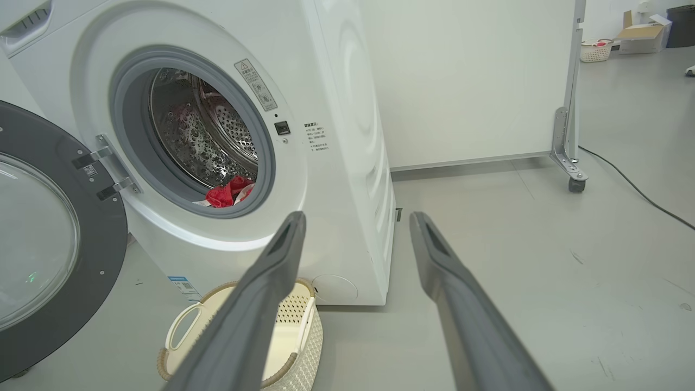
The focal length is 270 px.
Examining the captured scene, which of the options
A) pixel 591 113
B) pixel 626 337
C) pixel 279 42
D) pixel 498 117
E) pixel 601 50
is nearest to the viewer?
pixel 279 42

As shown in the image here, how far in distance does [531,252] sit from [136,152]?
3.064 feet

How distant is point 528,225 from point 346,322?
1.910 ft

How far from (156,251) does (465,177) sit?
1.054 metres

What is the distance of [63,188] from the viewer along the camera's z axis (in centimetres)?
45.1

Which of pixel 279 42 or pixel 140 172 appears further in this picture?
pixel 140 172

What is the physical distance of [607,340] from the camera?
0.458 m

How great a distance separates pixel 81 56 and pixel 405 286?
2.559 feet

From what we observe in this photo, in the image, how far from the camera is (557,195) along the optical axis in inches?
32.54

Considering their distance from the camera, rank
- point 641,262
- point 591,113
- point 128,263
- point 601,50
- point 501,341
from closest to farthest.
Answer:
point 501,341 < point 641,262 < point 128,263 < point 591,113 < point 601,50

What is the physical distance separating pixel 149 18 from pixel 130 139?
237 mm

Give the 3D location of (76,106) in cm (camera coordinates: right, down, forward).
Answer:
(-48.9, -20.1, 46.6)

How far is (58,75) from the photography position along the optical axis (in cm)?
43.0

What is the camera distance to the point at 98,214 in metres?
0.499

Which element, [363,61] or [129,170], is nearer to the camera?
[129,170]

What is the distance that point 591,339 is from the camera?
18.34 inches

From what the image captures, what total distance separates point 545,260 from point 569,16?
2.253 ft

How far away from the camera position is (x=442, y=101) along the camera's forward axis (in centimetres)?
90.4

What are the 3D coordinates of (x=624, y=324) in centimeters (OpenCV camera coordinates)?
(52.6, 20.3, 46.9)

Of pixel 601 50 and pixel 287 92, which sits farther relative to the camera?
pixel 601 50

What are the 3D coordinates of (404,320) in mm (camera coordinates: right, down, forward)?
(135, 236, 600)

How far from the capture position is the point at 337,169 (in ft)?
1.403

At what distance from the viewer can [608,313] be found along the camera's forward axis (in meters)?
0.494
